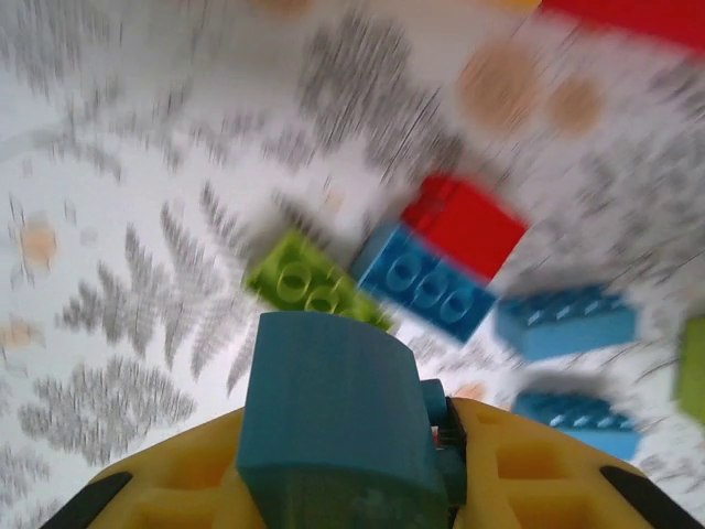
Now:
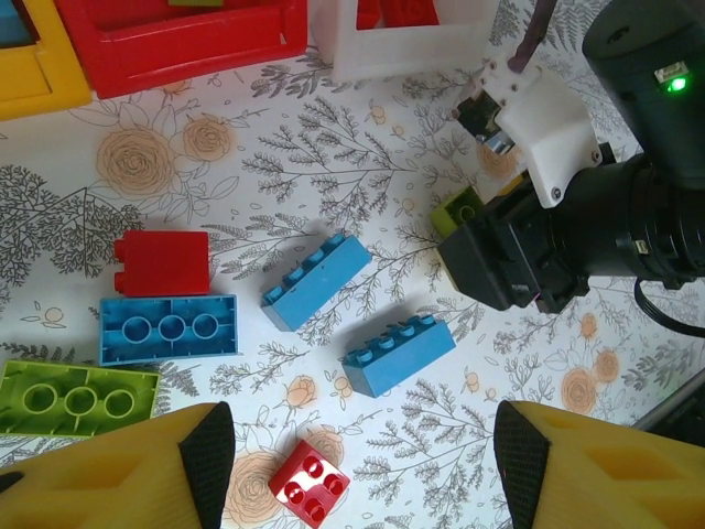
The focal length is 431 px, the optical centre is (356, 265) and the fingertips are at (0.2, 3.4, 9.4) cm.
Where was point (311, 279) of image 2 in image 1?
[572, 329]
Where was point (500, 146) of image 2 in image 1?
out of view
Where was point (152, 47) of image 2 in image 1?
out of view
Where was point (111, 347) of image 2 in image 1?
[376, 270]
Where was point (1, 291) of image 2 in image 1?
[308, 150]
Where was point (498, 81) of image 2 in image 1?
out of view
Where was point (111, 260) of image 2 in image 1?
[410, 181]
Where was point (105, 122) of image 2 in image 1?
[502, 26]
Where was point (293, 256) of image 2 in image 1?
[552, 278]
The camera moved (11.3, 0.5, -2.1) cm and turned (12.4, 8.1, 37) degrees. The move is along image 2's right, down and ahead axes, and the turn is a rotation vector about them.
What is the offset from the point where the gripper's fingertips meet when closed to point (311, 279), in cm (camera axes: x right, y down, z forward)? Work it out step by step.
Match in image 1: (572, 329)
Lens distortion: small
With the camera's turn undone = (572, 329) rotated by (-12.4, -8.1, -37) degrees = (531, 293)
Shift in x = 531 − 311 = 220 px
Pixels from centre = 531 − 356 = 175 px
Depth = (focal length × move right − pixels from centre × move ahead) ÷ shift = (431 × 11.3 − 175 × (-2.1)) ÷ 220 = (4870.3 − (-367.5)) ÷ 220 = 5237.8 ÷ 220 = 23.8 cm
Right of the camera = (x − centre x) × depth ÷ focal length = (311 − 356) × 23.8 ÷ 431 = -2.5 cm
Down from the camera = (y − centre y) × depth ÷ focal length = (279 − 265) × 23.8 ÷ 431 = 0.8 cm
Offset = (right, down, depth) − fingertips = (-2.5, 0.8, 23.8) − (0.2, 3.4, 9.4) = (-2.7, -2.6, 14.4) cm
If I closed now, would that point be between the fingertips? no
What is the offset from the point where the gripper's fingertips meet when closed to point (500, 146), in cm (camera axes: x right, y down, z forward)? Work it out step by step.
Match in image 1: out of view, so can't triangulate
Depth by eye ≈ 22.1 cm
Right of the camera ≈ 7.5 cm
Down from the camera ≈ -6.2 cm
Offset = (right, down, depth) − fingertips = (7.5, -6.2, 22.1) − (0.2, 3.4, 9.4) = (7.3, -9.6, 12.7) cm
If I closed now, would that point be between the fingertips? no
